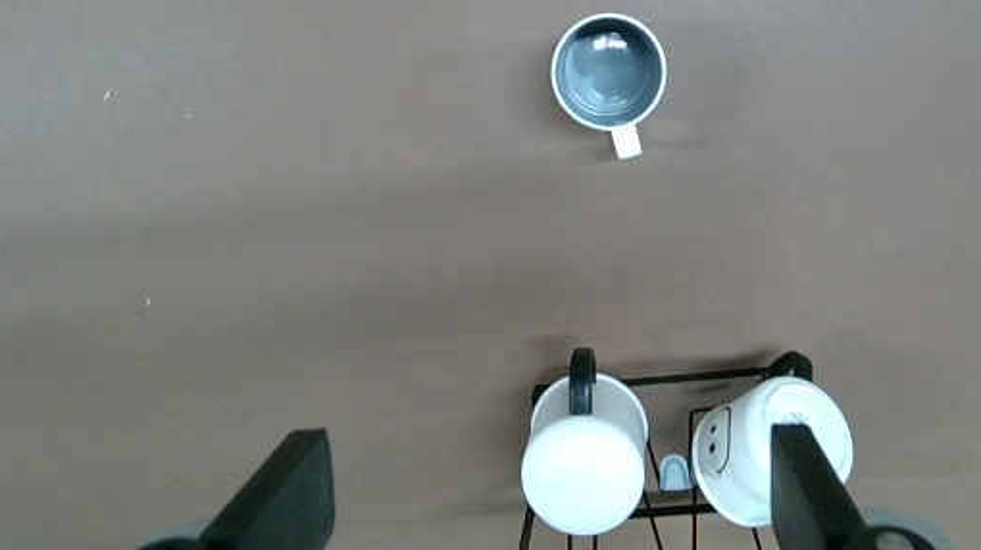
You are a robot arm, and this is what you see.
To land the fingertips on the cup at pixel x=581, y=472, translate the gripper 0.1 centimeters to the right, 18.6 centimeters down and 32.4 centimeters forward.
